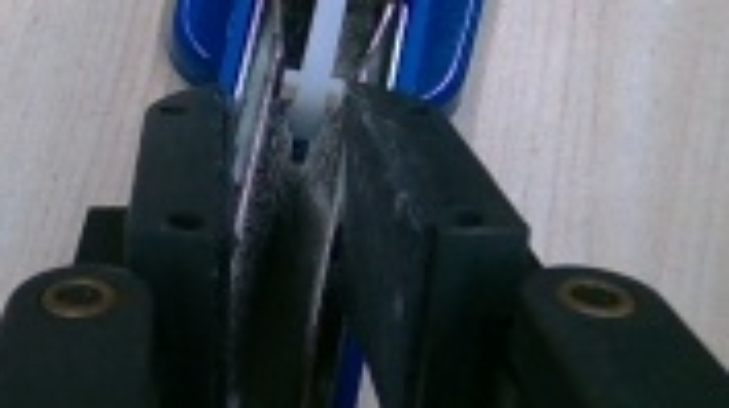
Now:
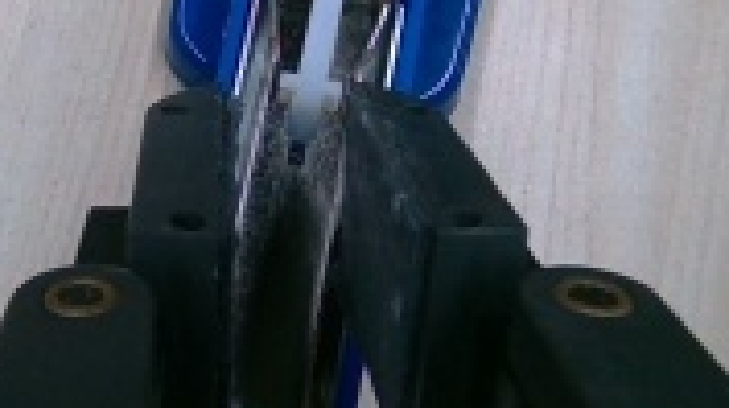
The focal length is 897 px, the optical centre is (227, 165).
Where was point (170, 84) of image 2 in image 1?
[173, 81]
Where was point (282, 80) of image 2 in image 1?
[285, 76]
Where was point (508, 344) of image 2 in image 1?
on the gripper
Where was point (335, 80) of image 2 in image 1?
[338, 77]
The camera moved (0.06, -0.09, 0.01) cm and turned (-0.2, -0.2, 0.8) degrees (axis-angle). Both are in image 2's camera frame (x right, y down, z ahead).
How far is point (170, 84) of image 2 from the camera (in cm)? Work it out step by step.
Match in image 1: (173, 81)
Lens distortion: small
Without the rotation = (173, 81) rotated by (0.2, 0.2, -0.8) degrees = (175, 79)
Parallax in x = 175 − 170 = 5 px, too small to triangulate
Depth by eye ≈ 15.2 cm
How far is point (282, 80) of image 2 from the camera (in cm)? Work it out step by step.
Match in image 1: (285, 76)
Lens distortion: small
Without the rotation = (285, 76) rotated by (0.2, 0.2, -0.8) degrees = (287, 72)
Parallax in y = 72 − 80 = -8 px, too small to triangulate
Depth by eye ≈ 10.5 cm
